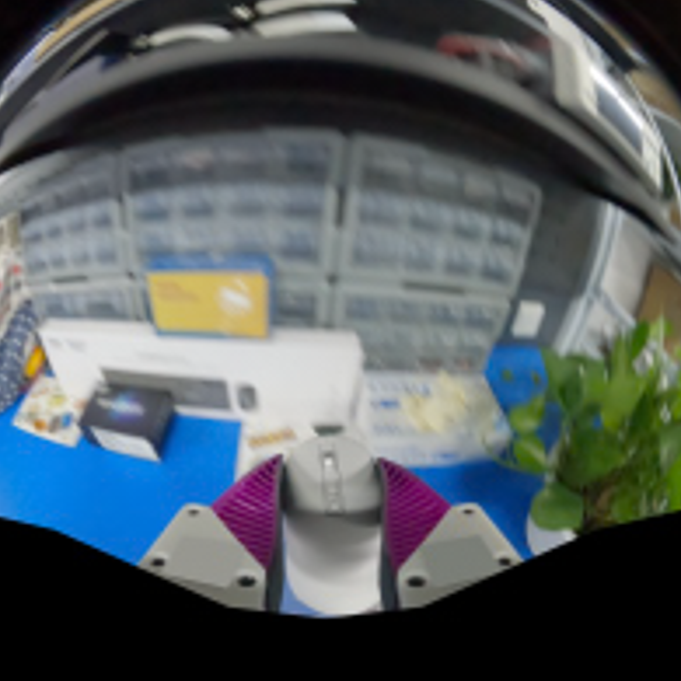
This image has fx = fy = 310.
[request] What's the depth of the spot at x=382, y=333 in this frame? In centimeters, please. Number only.
[reply] 44.2
[request] What depth does the camera see the spot at x=242, y=459 at? In centimeters, please. Number only.
[reply] 37.0
[request] Give me the depth of the spot at x=560, y=176. In centimeters, please. Number only.
[reply] 43.9
[request] Distance of the spot at x=567, y=305 from the lens? In centimeters, please. Number only.
[reply] 63.1
[request] am i right that the spot at x=473, y=267 is further from camera than the spot at x=232, y=504
Return a boolean.
[reply] true
